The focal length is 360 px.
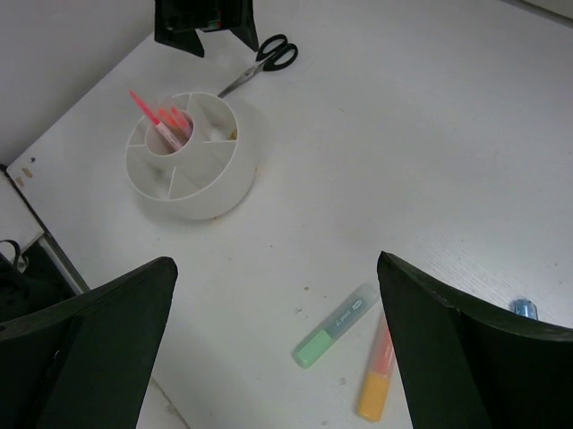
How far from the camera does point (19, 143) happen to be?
620mm

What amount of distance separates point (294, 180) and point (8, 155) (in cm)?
52.5

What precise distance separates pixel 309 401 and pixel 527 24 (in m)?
0.57

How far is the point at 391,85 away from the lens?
19.50 inches

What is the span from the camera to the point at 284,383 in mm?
393

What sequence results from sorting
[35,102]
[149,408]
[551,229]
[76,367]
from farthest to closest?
[35,102] → [149,408] → [551,229] → [76,367]

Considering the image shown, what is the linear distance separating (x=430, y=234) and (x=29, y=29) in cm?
65.2

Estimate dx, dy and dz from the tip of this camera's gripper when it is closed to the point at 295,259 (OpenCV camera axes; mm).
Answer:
(14, 34, 290)

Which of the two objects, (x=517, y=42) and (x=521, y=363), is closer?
(x=521, y=363)

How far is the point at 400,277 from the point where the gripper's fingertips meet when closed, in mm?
52

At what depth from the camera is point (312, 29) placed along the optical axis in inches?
22.08

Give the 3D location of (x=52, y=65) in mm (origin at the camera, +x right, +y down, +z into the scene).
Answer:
(-394, -253, 584)

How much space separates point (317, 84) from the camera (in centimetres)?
52.2

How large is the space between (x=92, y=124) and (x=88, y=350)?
2.007ft

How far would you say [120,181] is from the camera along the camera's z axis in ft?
1.77

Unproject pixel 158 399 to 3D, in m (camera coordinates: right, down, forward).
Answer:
(-0.153, 0.217, 0.416)

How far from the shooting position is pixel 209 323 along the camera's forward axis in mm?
435

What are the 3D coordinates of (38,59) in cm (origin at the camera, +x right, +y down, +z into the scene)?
(-40.4, -25.5, 56.4)

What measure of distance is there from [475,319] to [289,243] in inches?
14.67

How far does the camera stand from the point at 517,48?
1.555 feet

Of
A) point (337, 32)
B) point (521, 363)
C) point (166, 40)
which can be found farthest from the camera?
point (337, 32)

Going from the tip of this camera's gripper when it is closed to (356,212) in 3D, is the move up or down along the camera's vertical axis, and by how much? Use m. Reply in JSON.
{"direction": "up", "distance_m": 0.025}

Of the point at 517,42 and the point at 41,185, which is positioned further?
the point at 41,185

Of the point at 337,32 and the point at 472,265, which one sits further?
the point at 337,32

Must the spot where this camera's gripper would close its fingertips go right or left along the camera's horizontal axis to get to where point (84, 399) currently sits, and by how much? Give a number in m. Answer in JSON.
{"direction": "left", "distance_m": 0.044}

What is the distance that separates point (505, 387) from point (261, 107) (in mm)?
512

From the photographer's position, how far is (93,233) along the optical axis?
51.8 cm
